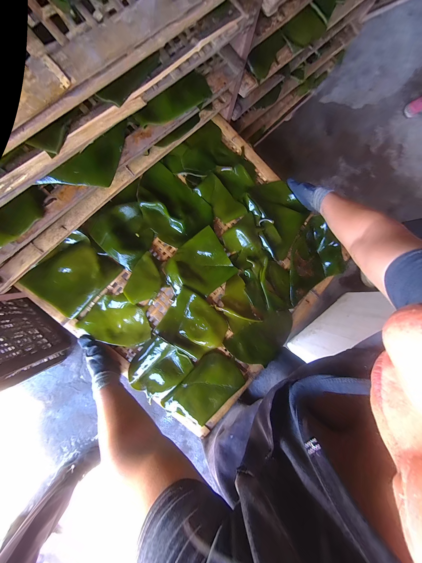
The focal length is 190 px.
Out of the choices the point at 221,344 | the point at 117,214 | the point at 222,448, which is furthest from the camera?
the point at 221,344

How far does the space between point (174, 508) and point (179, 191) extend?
0.632 meters

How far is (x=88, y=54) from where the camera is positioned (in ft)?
0.696

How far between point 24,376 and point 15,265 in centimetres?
55.1

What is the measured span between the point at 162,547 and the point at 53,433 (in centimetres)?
144.6

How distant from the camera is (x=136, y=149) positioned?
399 millimetres

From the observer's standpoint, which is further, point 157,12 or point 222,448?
point 222,448

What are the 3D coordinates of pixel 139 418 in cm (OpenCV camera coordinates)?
(-14.4, 27.3, 37.4)

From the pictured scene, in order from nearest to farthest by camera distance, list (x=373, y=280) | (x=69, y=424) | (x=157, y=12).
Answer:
(x=157, y=12) → (x=373, y=280) → (x=69, y=424)

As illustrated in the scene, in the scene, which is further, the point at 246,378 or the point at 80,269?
the point at 246,378

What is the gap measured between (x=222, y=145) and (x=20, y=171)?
550 millimetres

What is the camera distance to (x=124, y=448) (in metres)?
0.293

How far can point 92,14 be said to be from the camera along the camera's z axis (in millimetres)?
222

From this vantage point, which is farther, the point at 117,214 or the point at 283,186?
the point at 283,186

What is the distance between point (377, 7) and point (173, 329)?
2726 mm

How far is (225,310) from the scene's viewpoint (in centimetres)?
54.6

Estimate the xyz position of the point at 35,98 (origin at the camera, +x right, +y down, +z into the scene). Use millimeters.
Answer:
(-189, -197, 201)

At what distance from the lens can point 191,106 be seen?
425 millimetres

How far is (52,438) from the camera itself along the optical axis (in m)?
1.105

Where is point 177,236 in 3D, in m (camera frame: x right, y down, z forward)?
(-0.100, -0.134, 0.560)

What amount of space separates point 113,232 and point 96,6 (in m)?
0.371

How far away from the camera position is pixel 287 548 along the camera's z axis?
12.6cm

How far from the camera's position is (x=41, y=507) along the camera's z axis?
0.939 m
